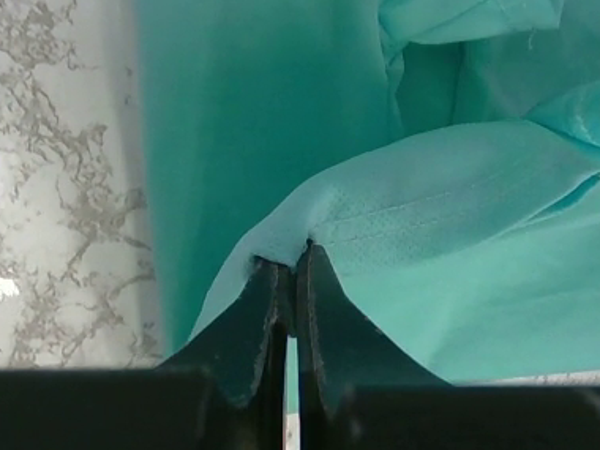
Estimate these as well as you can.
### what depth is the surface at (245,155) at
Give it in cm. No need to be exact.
approximately 22cm

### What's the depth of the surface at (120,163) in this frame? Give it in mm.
approximately 217mm

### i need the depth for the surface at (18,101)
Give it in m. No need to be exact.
approximately 0.20m

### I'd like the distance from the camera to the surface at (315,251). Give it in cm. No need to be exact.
approximately 14cm

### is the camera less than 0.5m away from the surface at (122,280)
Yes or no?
yes

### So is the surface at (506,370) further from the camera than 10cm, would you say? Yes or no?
yes

